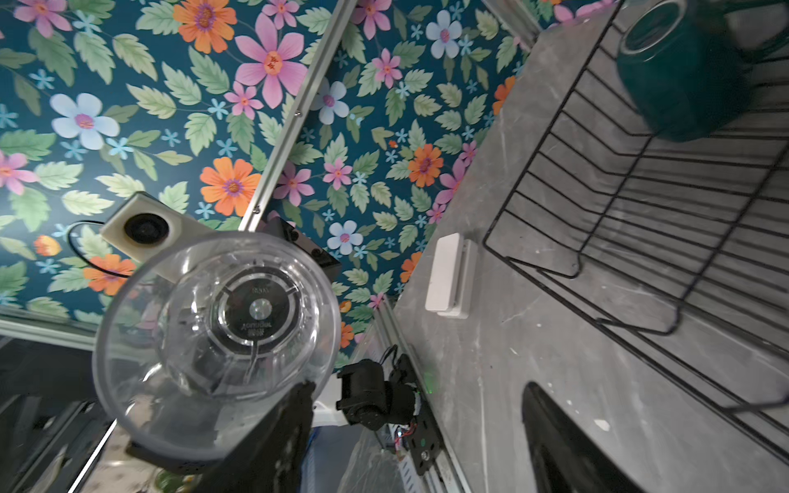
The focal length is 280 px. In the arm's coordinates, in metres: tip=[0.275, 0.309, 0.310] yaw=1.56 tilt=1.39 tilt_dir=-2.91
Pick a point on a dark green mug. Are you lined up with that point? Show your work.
Dark green mug: pixel (680, 60)
Spot straight below the gripper: (708, 472)
Offset right in the image ≈ 0.171 m (measured parallel to the ground, though from here the point appears left of the landing spot)
Offset up in the image ≈ 0.233 m
Image right, in the arm's axes = (cos(yaw), sin(yaw)) = (cos(1.56), sin(1.56)) = (0.011, 1.000)
Image up, in the arm's axes = (-sin(yaw), cos(yaw)) = (-1.000, 0.011)
Move = offset right * image right + offset up * image up = 0.171 * (0.011, 1.000) + 0.233 * (-1.000, 0.011) = (-0.231, 0.174) m
Target = tip + move = (0.275, 0.309) + (-0.231, 0.174) = (0.044, 0.483) m
Length of the move = sqrt((-0.231)^2 + 0.174^2) = 0.289 m
Lined up (within 0.02 m)? 0.289 >= 0.02, so no
